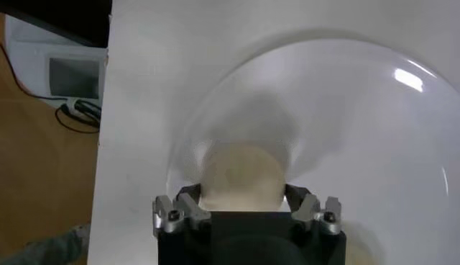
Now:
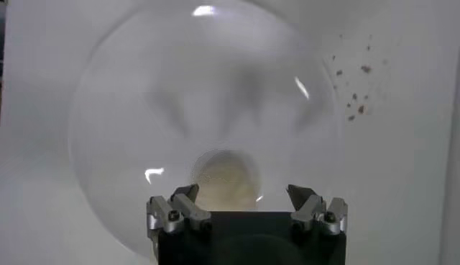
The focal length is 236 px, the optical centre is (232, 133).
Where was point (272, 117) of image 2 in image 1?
[396, 180]
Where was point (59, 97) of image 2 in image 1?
[152, 157]
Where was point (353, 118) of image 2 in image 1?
out of view
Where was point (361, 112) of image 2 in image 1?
out of view
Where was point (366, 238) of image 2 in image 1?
out of view
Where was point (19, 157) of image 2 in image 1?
[112, 221]
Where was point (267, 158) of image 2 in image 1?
[391, 231]
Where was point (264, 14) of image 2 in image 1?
[387, 56]
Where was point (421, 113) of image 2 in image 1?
out of view
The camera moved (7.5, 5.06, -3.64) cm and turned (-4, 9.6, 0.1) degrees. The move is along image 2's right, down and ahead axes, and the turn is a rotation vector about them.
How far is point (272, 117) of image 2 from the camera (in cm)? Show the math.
Match in image 1: (396, 180)
Lens distortion: small
Without the rotation = (396, 180) rotated by (4, -9.6, -0.1) degrees = (342, 159)
Disparity in x = 342 - 272 = 70 px
Pixels from centre = 342 - 232 = 110 px
Depth = (focal length * move right - pixels from centre * move ahead) / disparity = (236 * 7.5 - 110 * (-3.64)) / 70 = (1770 - (-400.4)) / 70 = 2170.4 / 70 = 31.0 cm
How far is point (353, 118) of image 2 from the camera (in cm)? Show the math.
Match in image 1: out of view, so can't triangulate
Estimated depth: about 32.3 cm
